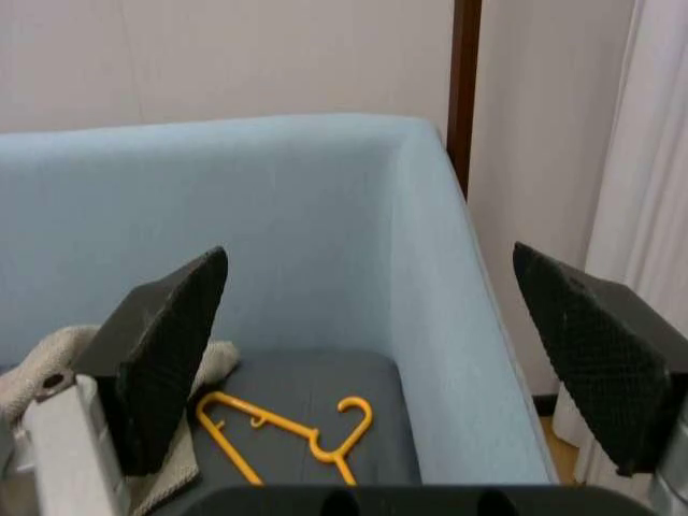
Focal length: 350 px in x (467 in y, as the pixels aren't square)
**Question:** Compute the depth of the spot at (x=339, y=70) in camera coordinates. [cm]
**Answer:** Looks like 80 centimetres.

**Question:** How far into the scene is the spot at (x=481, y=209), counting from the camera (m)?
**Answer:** It's roughly 0.93 metres from the lens.

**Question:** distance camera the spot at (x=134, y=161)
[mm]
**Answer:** Looks like 715 millimetres.

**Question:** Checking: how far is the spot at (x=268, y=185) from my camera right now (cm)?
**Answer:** That's 72 centimetres.

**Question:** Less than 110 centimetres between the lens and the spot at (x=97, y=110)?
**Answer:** Yes

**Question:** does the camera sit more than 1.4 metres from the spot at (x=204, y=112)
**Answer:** No

